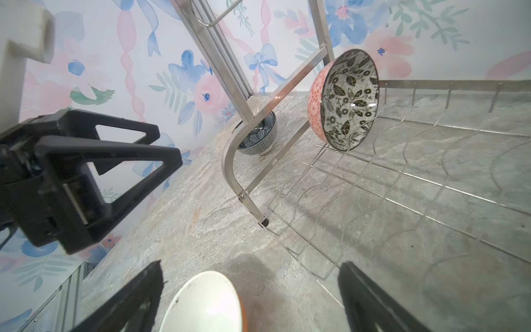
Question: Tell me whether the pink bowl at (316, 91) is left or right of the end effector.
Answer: right

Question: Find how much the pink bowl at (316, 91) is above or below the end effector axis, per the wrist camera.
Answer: up 2.4 in

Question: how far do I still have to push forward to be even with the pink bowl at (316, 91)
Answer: about 6.9 in

